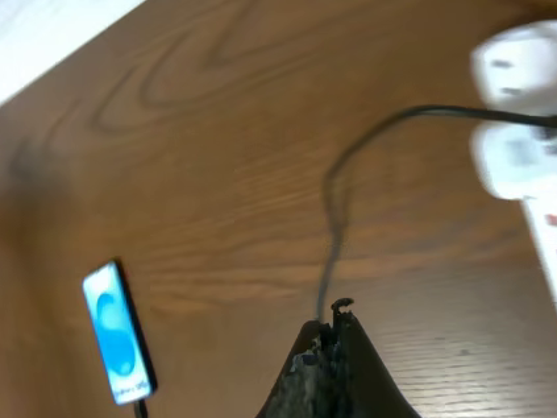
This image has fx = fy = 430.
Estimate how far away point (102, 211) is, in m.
0.520
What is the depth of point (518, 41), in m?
0.273
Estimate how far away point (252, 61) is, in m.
0.409
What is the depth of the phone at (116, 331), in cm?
49.6
